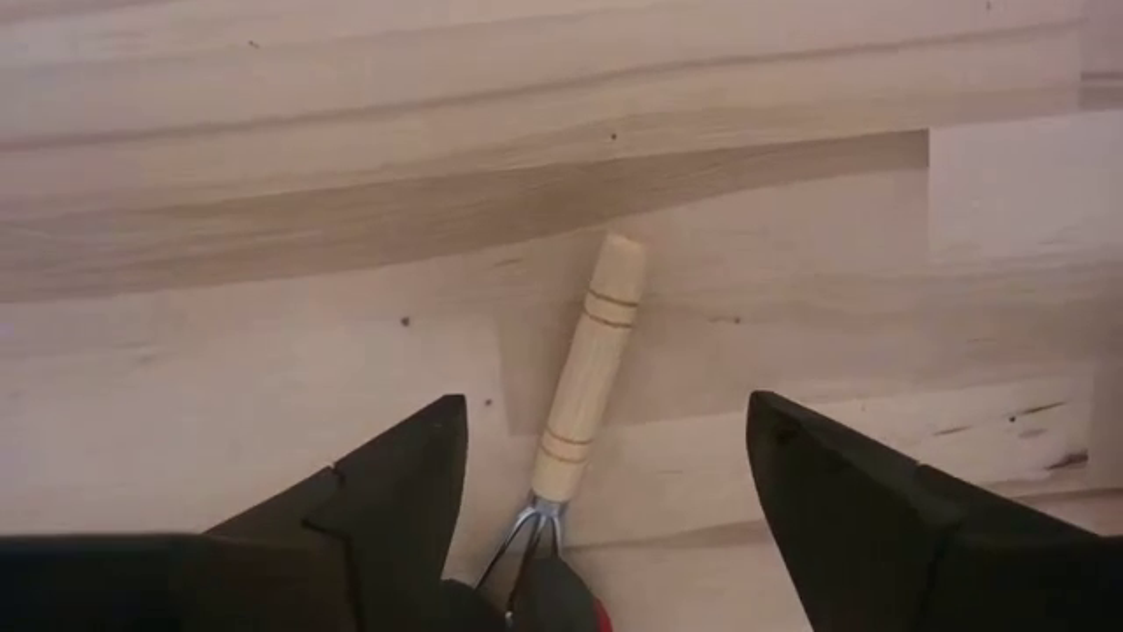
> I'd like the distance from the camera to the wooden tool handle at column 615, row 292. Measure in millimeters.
182mm
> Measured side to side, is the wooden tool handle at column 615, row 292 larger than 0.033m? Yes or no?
no
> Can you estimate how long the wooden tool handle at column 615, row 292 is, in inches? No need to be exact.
4in
